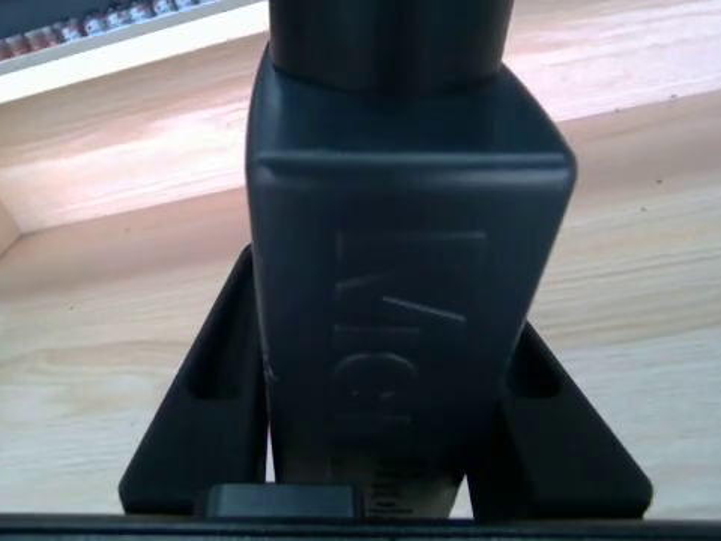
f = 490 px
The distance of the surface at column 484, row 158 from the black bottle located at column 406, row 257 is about 1.4 centimetres.
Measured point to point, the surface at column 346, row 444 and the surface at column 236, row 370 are 2.3 centimetres apart.
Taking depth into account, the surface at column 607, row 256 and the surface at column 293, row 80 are 31.9 centimetres apart.
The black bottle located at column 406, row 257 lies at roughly 5.8 centimetres from the camera.
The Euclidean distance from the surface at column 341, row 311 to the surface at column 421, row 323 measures 1.1 centimetres.
